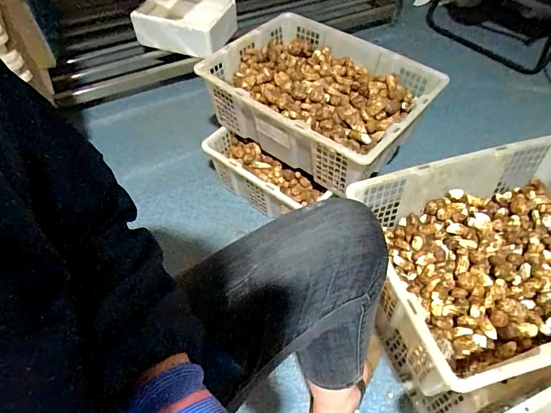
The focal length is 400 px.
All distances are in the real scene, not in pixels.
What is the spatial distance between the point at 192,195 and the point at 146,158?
0.220 meters

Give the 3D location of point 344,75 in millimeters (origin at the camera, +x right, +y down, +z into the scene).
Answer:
(174, -331, 1002)

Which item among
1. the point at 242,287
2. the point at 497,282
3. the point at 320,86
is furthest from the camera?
the point at 320,86

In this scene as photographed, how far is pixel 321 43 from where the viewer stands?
108.9 centimetres

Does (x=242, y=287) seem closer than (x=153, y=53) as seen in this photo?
Yes

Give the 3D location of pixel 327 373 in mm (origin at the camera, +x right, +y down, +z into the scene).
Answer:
(77, 249, 592)

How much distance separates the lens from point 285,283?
0.442m

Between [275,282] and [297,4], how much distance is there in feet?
5.809

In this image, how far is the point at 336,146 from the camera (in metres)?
0.781

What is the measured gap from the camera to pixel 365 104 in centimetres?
90.7

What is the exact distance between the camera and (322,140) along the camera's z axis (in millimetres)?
793

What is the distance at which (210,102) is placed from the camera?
4.514ft

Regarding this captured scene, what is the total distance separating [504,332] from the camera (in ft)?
2.165

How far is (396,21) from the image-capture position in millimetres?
1657

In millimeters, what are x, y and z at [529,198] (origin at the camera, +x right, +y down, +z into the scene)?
(505, -17, 787)

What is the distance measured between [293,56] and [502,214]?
635 mm

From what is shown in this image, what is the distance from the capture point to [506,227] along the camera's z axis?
75.8 centimetres

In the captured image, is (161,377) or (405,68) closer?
(161,377)

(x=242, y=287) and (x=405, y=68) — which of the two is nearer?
(x=242, y=287)

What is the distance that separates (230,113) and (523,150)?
0.652 m

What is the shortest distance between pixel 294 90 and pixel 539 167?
0.546m

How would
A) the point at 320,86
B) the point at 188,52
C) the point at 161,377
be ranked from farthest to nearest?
the point at 188,52 > the point at 320,86 > the point at 161,377

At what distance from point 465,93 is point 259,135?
86.3cm
